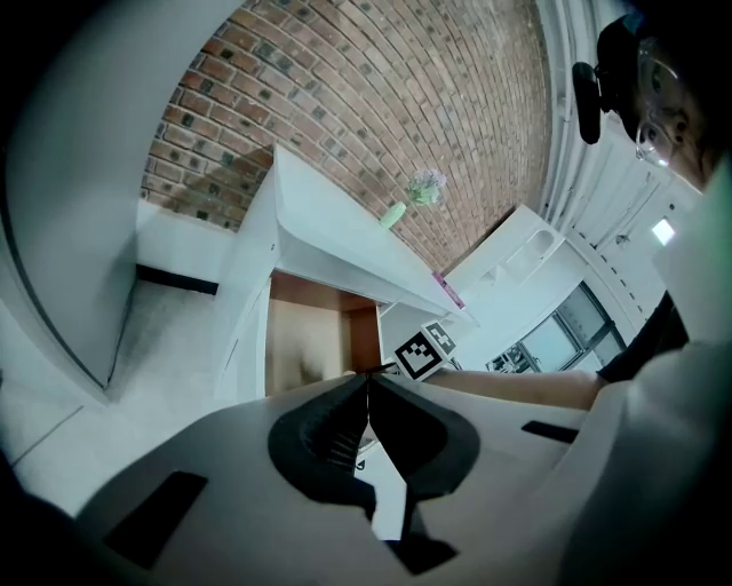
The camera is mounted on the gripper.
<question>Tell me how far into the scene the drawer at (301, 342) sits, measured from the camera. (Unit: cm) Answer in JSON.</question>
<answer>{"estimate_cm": 37}</answer>
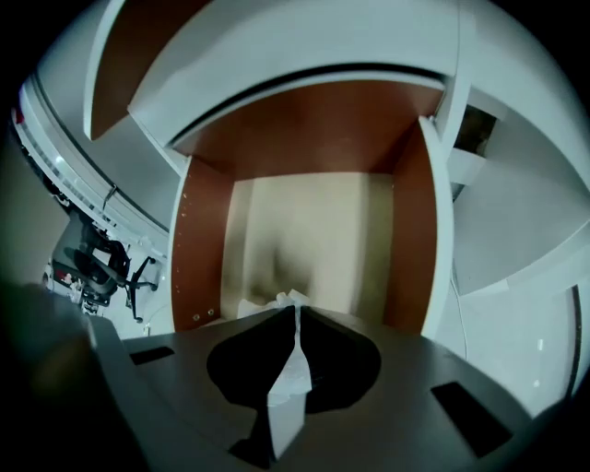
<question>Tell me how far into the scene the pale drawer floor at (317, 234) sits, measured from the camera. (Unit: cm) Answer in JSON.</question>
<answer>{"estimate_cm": 21}</answer>
